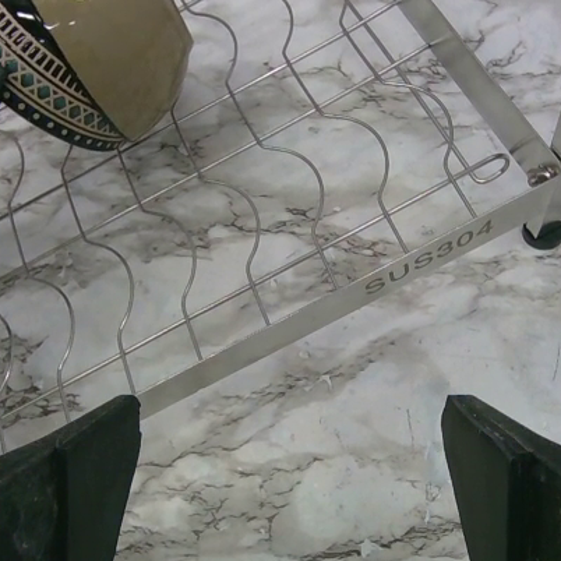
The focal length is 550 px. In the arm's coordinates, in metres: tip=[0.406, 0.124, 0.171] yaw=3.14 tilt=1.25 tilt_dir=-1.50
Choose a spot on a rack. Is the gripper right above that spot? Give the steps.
Rack: pixel (70, 292)
Where the gripper would land: (363, 470)
Gap right in the picture: about -0.188 m
Gap up in the picture: about 0.122 m
Picture right, in the arm's axes = (cos(yaw), sin(yaw)) = (cos(3.14), sin(3.14)) = (-1.000, 0.002)
Picture up, in the arm's axes = (-sin(yaw), cos(yaw)) = (-0.002, -1.000)
Move = gap right * picture right + gap up * picture up = -0.188 * (-1.000, 0.002) + 0.122 * (-0.002, -1.000) = (0.188, -0.122) m
Goal = tip + move = (0.406, 0.124) + (0.188, -0.122) = (0.594, 0.002) m
Distance to move = sqrt(0.188^2 + (-0.122)^2) = 0.224 m
Lined up (within 0.02 m)? 0.224 >= 0.02, so no
